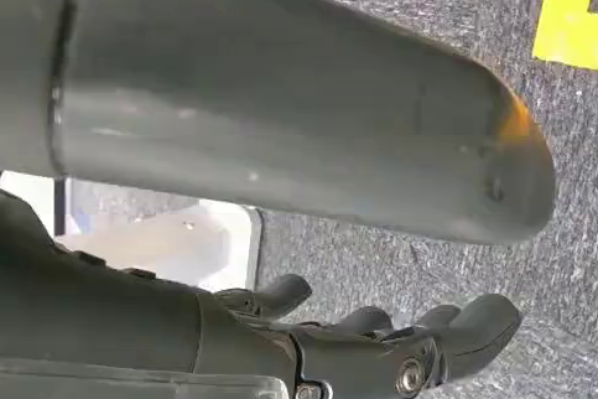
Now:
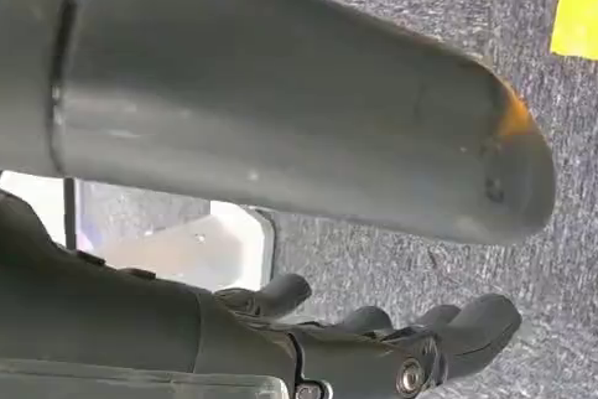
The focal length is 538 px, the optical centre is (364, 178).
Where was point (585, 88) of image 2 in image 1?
[563, 93]
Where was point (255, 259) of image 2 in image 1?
[242, 249]
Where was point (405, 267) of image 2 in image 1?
[387, 260]
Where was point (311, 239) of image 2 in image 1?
[297, 231]
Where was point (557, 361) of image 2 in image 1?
[528, 355]
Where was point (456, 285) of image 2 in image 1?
[435, 280]
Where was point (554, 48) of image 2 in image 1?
[536, 53]
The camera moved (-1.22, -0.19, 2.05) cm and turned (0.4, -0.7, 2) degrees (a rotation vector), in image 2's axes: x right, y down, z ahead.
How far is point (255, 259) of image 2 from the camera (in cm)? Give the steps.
Same point in image 1: (242, 249)
Lens distortion: small
Without the rotation = (242, 249) rotated by (-0.4, 0.7, -2) degrees = (251, 257)
Disparity in x = 251 - 255 = -4 px, too small to triangulate
Estimated depth ~ 117.8 cm
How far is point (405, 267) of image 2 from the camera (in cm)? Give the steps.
Same point in image 1: (387, 260)
Lens distortion: small
Without the rotation = (387, 260) rotated by (-0.4, 0.7, -2) degrees = (397, 263)
Disparity in x = 397 - 405 = -8 px, too small to triangulate
Estimated depth ~ 88.7 cm
